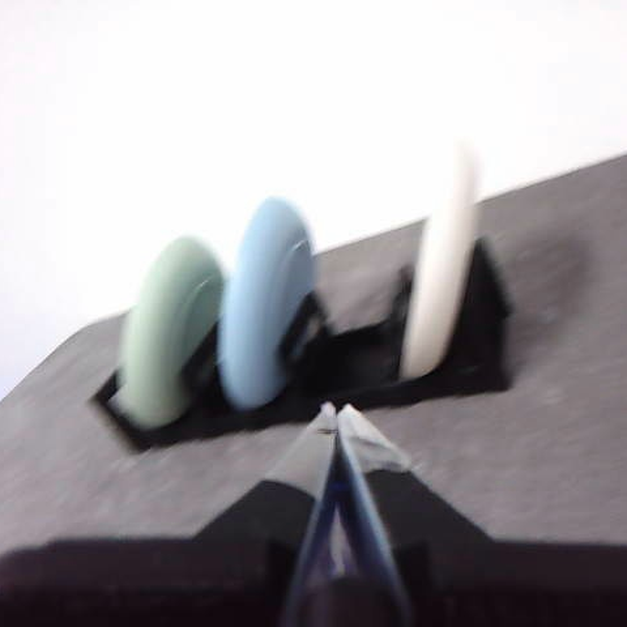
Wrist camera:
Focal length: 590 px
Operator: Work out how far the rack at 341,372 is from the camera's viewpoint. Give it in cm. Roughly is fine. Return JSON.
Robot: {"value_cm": 57}
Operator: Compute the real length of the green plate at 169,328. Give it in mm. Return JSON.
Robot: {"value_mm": 195}
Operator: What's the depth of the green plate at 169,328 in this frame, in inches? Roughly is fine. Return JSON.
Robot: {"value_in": 21}
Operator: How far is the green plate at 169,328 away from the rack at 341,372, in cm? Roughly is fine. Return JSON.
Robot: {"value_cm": 17}
